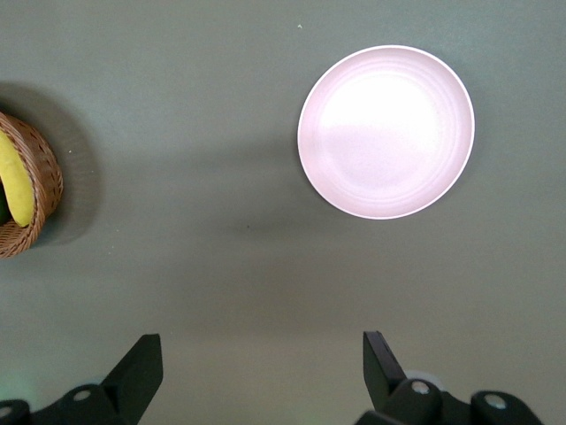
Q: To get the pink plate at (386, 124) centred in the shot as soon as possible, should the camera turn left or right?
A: Right
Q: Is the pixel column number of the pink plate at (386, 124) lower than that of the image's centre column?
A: No
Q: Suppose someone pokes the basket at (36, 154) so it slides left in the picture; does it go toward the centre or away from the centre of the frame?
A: Away from the centre
